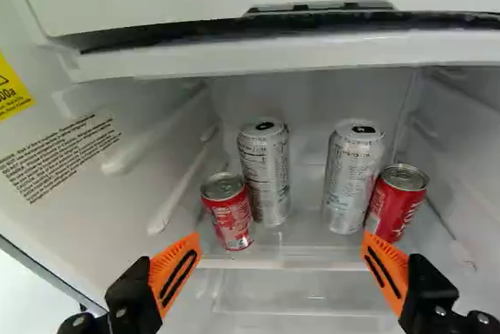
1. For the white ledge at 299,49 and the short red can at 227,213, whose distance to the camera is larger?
the short red can
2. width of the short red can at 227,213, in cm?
4.9 cm
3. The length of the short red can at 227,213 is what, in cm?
11.2 cm
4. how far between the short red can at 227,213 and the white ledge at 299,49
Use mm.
186 mm
